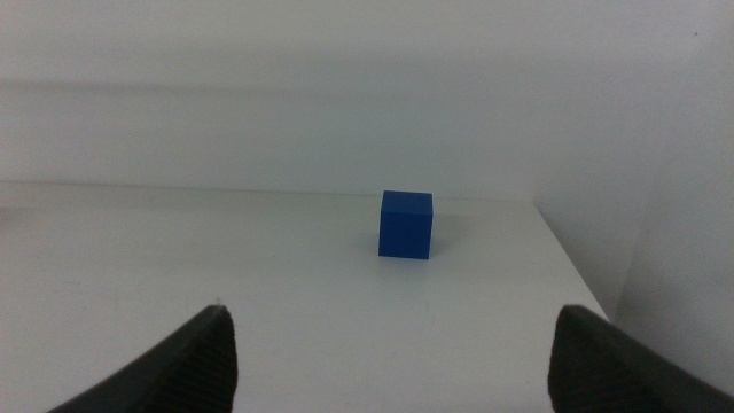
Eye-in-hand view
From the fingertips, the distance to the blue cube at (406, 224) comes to 38.1 cm.
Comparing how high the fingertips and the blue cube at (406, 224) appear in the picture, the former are lower.
